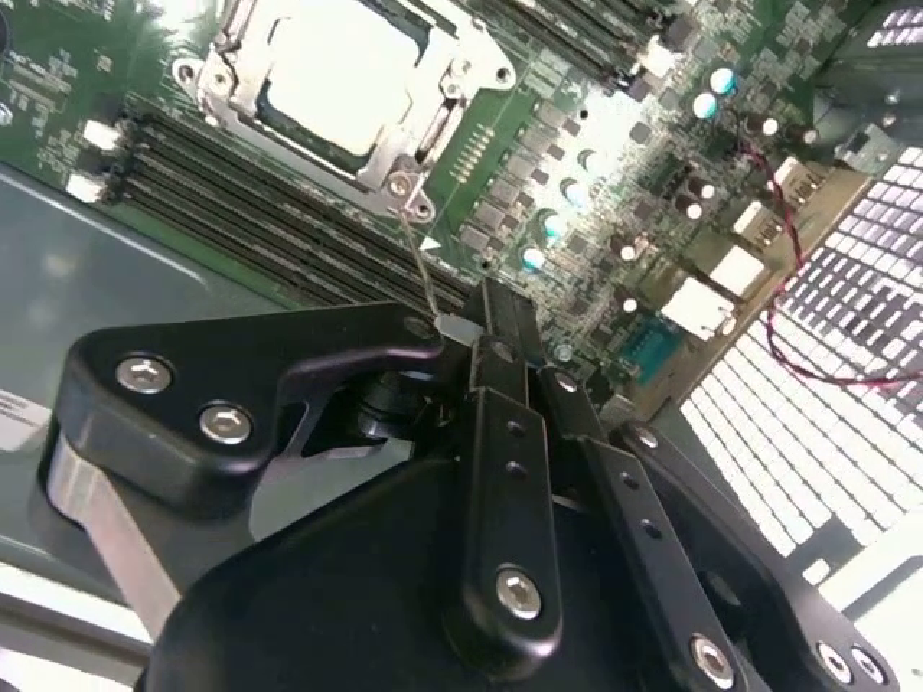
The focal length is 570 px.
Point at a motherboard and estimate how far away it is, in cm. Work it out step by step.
Location: (315, 147)
Edge pixels: (97, 208), (844, 208)
Size in pixels = 844 − 97 = 747 px
Actual size ≈ 27.0 cm
Depth = focal length × actual size / size in pixels = 570 × 27.0 / 747 = 20.6 cm
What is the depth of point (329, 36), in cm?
18.8
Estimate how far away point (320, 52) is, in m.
0.190
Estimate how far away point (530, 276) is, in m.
0.234
